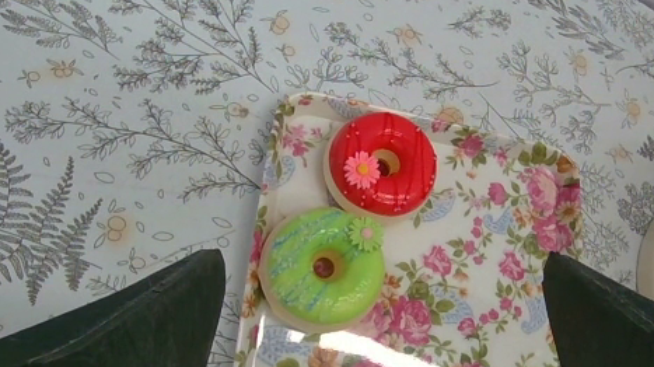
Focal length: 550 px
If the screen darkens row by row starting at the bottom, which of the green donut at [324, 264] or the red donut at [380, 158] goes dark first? the green donut
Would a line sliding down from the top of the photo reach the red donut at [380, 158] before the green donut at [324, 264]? yes
